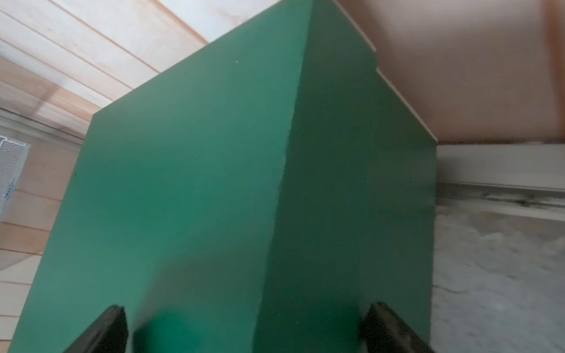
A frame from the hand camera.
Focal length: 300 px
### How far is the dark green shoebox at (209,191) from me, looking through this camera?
around 0.095 m

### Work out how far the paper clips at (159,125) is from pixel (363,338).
I don't see the paper clips anywhere in the frame.

